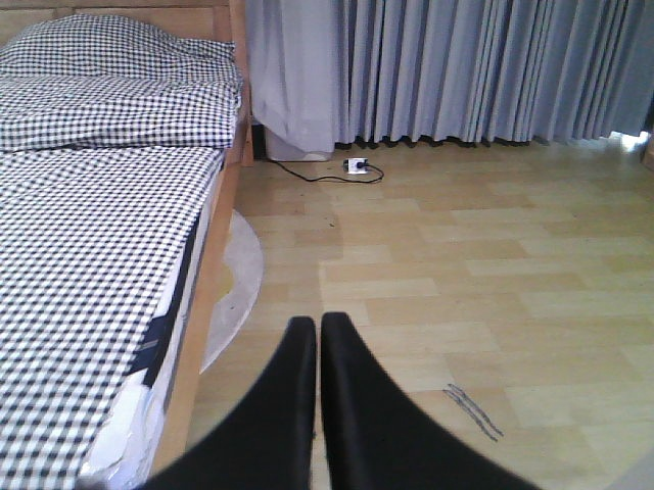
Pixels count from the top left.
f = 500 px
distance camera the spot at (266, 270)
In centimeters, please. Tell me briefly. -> The spot at (266, 270) lies at roughly 177.5 cm from the camera.
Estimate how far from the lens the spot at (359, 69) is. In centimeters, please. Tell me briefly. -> From the viewpoint of this photo, the spot at (359, 69) is 256.0 cm away.
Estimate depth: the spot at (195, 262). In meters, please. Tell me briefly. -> The spot at (195, 262) appears at a camera distance of 1.037 m.
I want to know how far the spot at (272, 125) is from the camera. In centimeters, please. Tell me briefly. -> The spot at (272, 125) lies at roughly 244.5 cm from the camera.
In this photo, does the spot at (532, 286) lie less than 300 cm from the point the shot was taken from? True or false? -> True
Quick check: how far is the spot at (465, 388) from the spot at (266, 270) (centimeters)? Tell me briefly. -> The spot at (465, 388) and the spot at (266, 270) are 77.1 cm apart.
